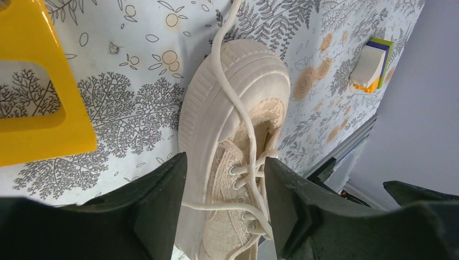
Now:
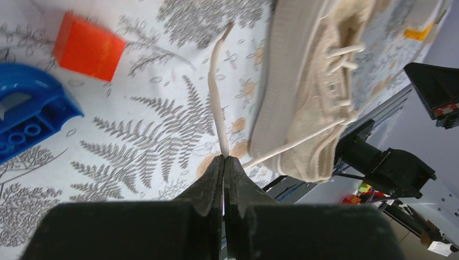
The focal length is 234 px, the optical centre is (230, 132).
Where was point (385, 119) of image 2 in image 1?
[349, 152]
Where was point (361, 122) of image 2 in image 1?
[323, 161]
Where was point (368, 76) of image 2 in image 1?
[318, 129]
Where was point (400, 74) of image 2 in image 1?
[358, 113]
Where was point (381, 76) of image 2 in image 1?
[336, 123]
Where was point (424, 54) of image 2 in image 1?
[383, 91]
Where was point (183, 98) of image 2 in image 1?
hidden
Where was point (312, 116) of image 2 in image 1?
[222, 227]
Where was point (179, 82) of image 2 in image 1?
hidden
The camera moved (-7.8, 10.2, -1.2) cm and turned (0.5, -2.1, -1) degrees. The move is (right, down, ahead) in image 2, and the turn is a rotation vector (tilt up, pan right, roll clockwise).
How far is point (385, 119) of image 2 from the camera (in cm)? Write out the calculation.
In image 1: (349, 152)
Lens distortion: small
With the camera's turn undone = (349, 152) rotated by (-0.5, 2.1, 1) degrees = (360, 157)
Disparity in y = 157 - 119 = 38 px
Pixels from centre = 157 - 132 = 25 px
Depth = (focal length * move down - pixels from centre * move ahead) / disparity = (234 * 10.2 - 25 * (-1.2)) / 38 = (2386.8 - (-30)) / 38 = 2416.8 / 38 = 63.6 cm
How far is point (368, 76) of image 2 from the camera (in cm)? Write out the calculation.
In image 1: (318, 129)
Lens distortion: small
With the camera's turn undone = (318, 129) rotated by (-0.5, 2.1, 1) degrees = (328, 133)
Disparity in y = 133 - 76 = 57 px
Pixels from centre = 133 - 132 = 1 px
Depth = (focal length * move down - pixels from centre * move ahead) / disparity = (234 * 10.2 - 1 * (-1.2)) / 57 = (2386.8 - (-1.2)) / 57 = 2388 / 57 = 41.9 cm
